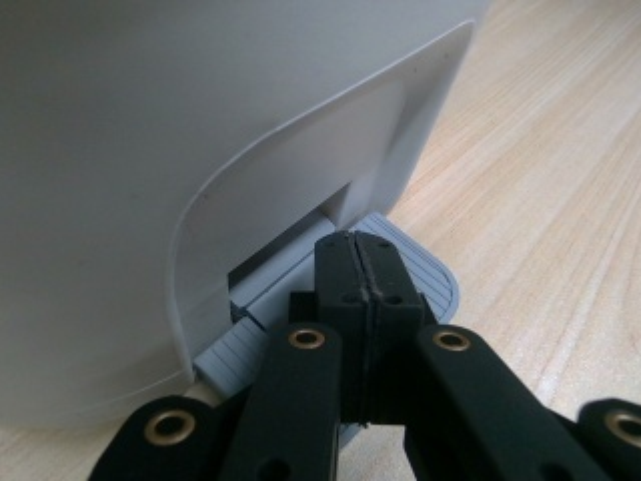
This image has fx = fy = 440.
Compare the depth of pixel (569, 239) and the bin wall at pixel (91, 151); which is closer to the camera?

bin wall at pixel (91, 151)

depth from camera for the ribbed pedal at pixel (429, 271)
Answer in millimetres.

111

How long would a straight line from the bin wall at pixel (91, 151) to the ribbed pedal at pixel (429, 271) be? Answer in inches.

3.5

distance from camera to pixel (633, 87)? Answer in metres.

0.220

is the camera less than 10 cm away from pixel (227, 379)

Yes

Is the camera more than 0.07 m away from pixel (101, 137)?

No

